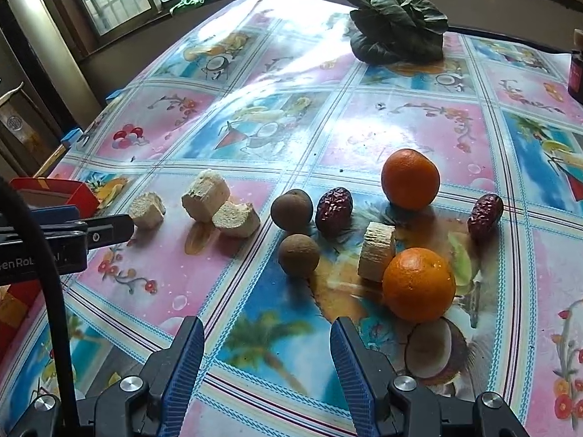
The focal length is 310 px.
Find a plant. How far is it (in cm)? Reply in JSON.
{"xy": [399, 25], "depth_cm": 27.3}
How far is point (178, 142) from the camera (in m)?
0.307
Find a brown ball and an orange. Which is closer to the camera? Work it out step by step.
Brown ball: pixel (297, 254), depth: about 15.0 cm
Orange: pixel (419, 285), depth: about 11.3 cm
Depths: 11.3 < 15.0
Closer to the camera: orange
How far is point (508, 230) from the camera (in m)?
0.136
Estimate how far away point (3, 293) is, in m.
0.209
